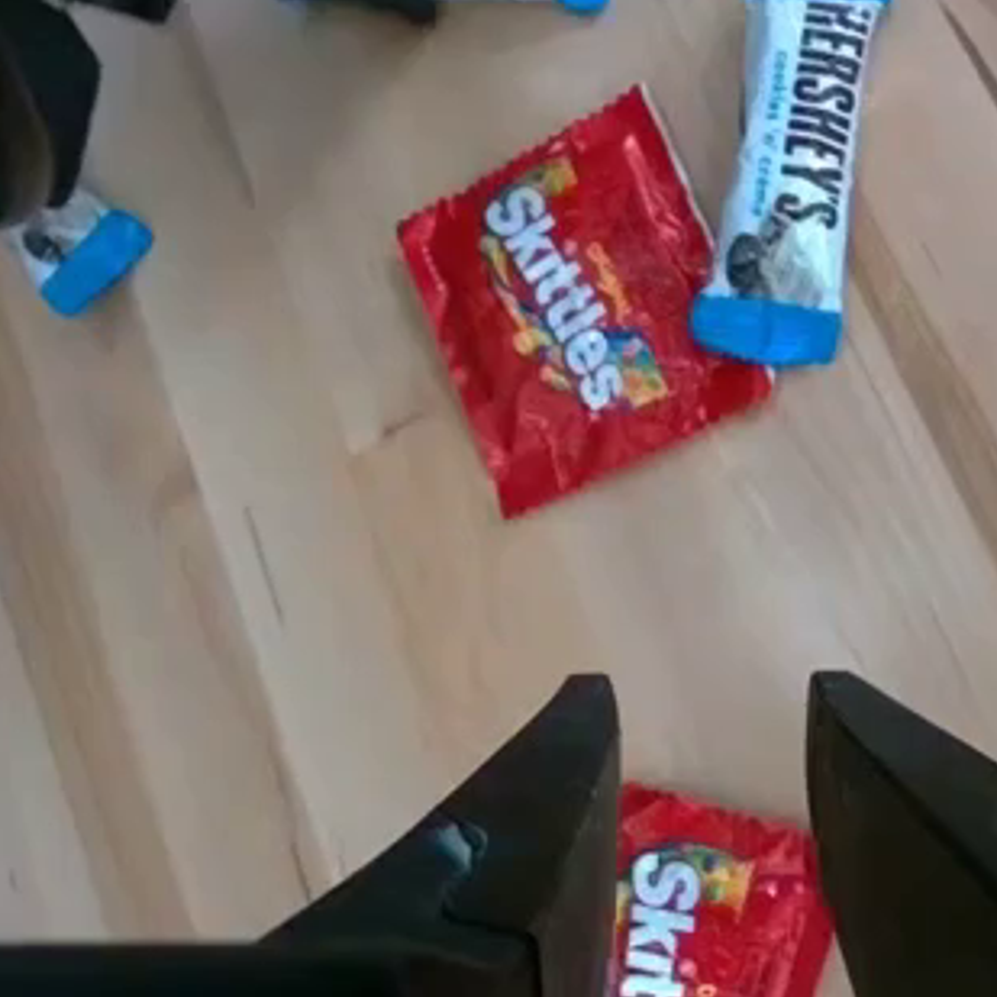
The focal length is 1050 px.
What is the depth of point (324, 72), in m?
0.283
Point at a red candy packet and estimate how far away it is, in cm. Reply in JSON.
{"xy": [559, 256], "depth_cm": 24.8}
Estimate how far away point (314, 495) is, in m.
0.273
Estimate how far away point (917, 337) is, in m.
0.228
